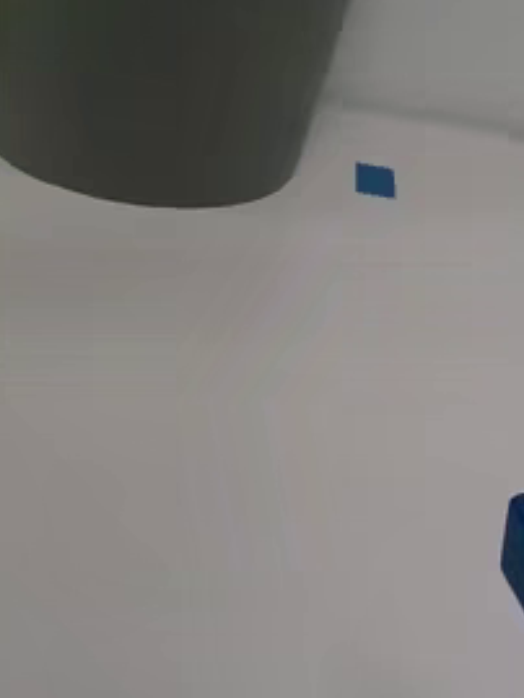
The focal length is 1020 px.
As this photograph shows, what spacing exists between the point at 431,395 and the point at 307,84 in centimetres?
16.1

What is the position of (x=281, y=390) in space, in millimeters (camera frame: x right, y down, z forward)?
(6, 13, 340)

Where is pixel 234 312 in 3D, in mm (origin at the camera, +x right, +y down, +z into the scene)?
(-10, -14, 375)

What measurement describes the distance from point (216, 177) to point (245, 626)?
0.750 ft

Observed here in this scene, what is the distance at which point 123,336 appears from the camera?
34.7 centimetres

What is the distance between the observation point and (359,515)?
0.974 feet

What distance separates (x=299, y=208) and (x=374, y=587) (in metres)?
0.223

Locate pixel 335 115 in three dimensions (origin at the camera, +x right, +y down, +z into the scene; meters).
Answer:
(0.041, -0.132, 0.575)

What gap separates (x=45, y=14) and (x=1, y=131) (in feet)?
0.228

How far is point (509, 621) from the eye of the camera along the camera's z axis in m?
0.276

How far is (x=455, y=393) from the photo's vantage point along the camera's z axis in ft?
1.181

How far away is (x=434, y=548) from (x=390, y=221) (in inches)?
8.19

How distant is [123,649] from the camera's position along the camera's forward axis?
0.788ft

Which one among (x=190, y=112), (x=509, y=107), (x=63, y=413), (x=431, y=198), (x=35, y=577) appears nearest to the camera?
(x=35, y=577)

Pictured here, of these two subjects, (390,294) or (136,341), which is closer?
(136,341)

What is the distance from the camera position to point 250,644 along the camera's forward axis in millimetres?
250

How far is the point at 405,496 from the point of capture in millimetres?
308

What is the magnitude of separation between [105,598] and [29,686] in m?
0.031

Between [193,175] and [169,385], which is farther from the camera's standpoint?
[193,175]

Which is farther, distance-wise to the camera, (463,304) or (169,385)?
(463,304)

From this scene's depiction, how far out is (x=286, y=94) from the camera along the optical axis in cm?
43.2

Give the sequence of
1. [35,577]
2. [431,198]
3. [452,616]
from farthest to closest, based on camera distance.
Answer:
[431,198] > [452,616] > [35,577]

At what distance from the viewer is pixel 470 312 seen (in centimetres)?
41.1
